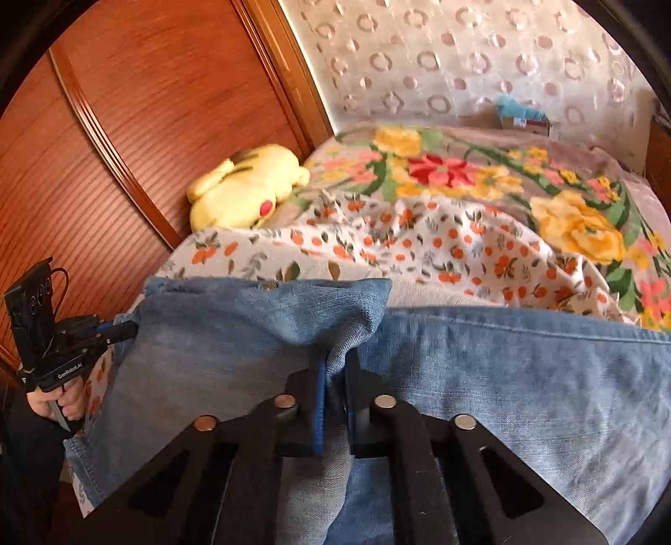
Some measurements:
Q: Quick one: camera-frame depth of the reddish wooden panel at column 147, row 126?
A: 20.5 inches
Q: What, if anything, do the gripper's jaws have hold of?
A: The jaws are gripping a piece of blue denim fabric.
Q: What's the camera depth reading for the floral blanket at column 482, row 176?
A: 22.0 inches
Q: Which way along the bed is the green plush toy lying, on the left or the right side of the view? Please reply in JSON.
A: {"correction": "The plush toy is yellow, not green", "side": "left"}
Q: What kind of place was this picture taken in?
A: On a bed, with floral bedding
